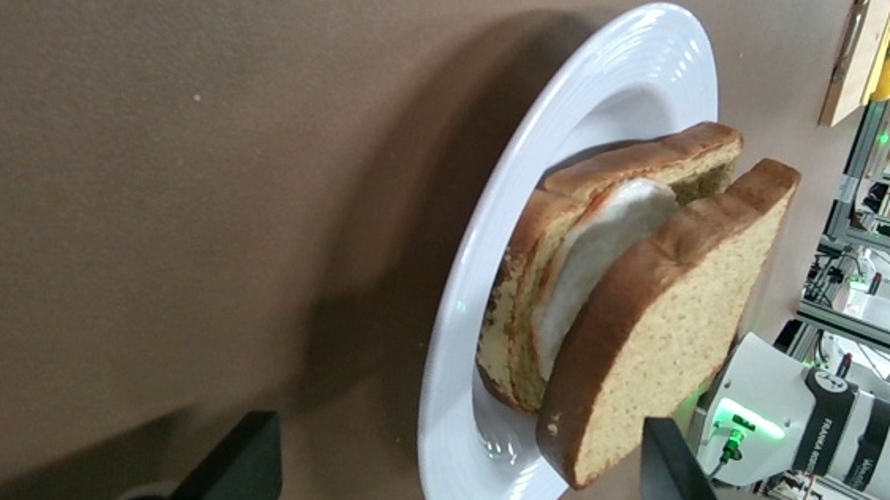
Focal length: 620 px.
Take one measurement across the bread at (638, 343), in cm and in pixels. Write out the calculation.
Real size ≈ 14.4 cm
Edge pixels: (538, 444), (796, 186)
Size in the image = √((796 - 538)² + (444 - 186)²) = 365 px
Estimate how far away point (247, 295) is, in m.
0.15
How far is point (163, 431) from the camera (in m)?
0.14
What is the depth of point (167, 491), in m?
0.14
